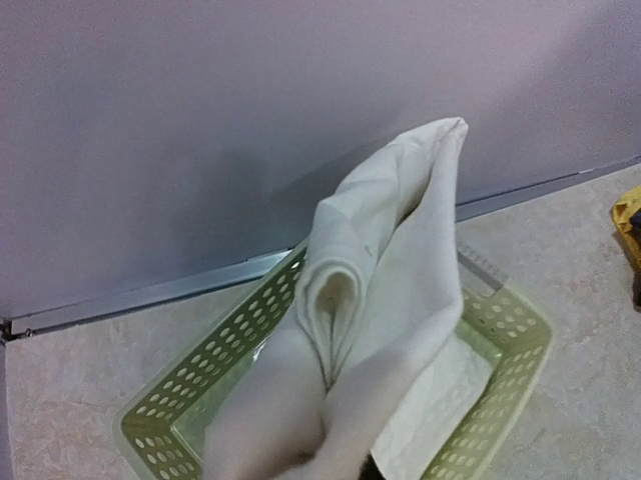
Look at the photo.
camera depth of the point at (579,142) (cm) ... 35.7
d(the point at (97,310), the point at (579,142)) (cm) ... 63.2
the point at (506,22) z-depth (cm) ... 18.9
